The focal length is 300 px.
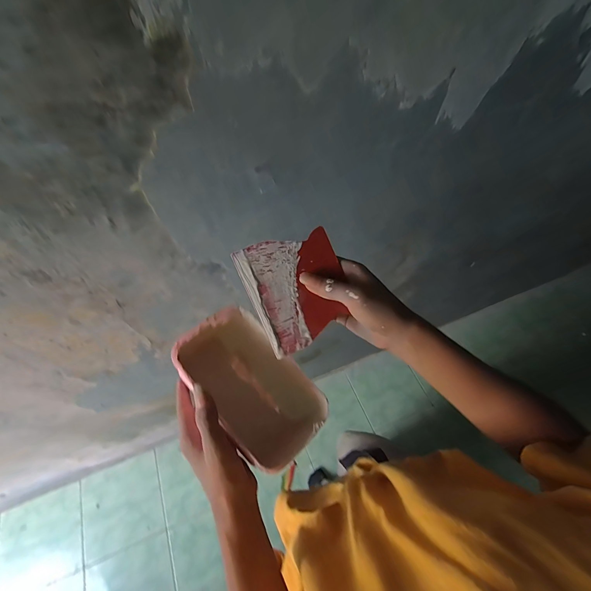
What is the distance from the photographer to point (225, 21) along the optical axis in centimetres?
25.6

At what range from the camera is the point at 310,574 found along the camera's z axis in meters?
0.285

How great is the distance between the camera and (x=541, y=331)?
5.302 feet

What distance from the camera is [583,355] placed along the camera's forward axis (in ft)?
5.250

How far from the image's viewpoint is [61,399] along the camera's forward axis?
0.685 meters

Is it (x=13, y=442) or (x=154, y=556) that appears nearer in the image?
(x=13, y=442)

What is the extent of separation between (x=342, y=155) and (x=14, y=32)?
336 millimetres

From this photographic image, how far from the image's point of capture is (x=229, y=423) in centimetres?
38.1

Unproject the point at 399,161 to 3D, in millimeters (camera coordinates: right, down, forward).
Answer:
(163, -211, 475)

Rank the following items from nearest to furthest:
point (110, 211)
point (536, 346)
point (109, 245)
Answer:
1. point (110, 211)
2. point (109, 245)
3. point (536, 346)

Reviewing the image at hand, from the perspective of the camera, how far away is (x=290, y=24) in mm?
276

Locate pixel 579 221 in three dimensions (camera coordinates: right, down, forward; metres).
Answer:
(1.341, -0.348, 1.427)

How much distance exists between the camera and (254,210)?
0.444 metres

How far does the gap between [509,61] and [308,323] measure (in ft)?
1.419

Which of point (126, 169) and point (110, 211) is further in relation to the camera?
point (110, 211)

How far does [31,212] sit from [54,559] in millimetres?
1453

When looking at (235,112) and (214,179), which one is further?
(214,179)

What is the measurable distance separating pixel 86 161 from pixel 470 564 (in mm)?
452

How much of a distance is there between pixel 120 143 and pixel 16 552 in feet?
5.335

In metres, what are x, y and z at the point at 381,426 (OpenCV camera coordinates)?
(0.374, 0.573, 1.316)

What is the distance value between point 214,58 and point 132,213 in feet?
0.649

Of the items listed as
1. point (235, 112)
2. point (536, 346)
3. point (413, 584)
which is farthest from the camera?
point (536, 346)

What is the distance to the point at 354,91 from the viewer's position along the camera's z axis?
1.151ft
